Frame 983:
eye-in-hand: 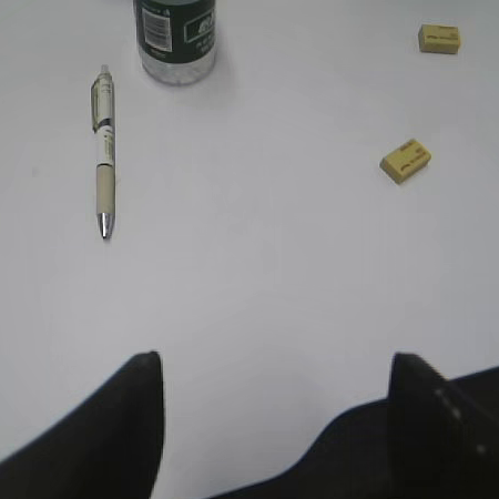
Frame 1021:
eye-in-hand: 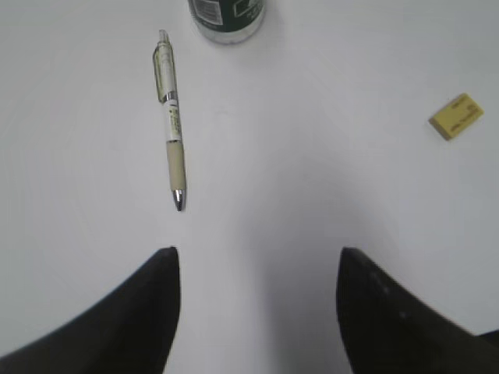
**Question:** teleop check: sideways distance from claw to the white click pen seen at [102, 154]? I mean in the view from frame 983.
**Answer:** left: 0.117 metres

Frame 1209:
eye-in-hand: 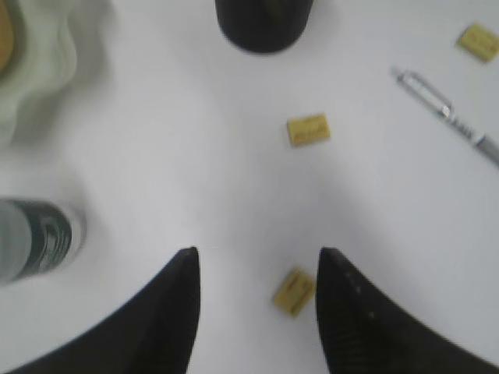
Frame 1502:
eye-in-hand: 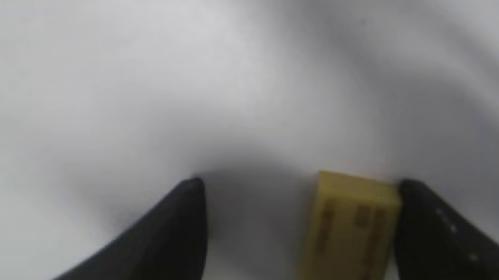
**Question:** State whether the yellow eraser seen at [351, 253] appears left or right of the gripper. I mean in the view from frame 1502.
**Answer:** right

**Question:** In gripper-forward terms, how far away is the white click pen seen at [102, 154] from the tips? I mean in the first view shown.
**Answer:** 0.280 metres

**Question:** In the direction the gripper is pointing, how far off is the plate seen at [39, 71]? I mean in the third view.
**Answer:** 0.214 metres

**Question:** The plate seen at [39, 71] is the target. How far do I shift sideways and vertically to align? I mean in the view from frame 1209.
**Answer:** left: 0.170 metres / up: 0.041 metres

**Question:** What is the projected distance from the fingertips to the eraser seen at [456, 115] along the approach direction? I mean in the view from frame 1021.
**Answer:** 0.191 metres

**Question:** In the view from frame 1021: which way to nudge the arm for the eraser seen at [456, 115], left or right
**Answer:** right

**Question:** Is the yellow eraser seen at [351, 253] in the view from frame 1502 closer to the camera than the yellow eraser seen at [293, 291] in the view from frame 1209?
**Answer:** yep

